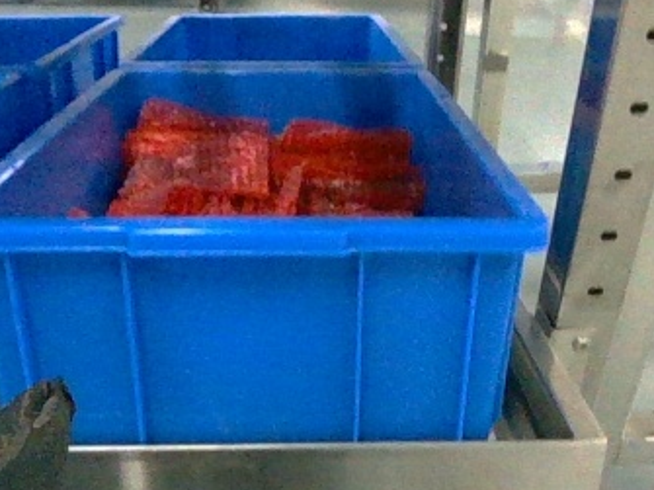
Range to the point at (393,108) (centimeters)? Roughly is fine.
88

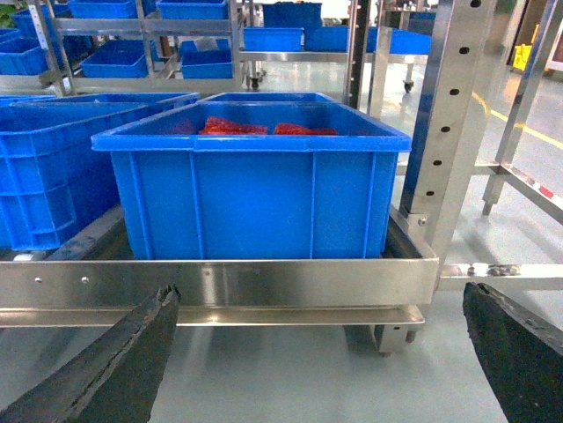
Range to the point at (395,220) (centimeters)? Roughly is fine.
55

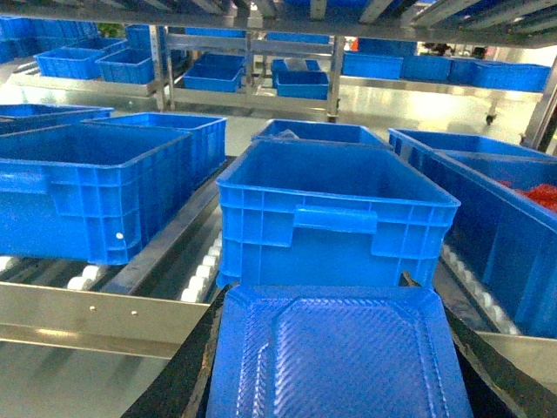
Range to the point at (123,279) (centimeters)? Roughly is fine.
49

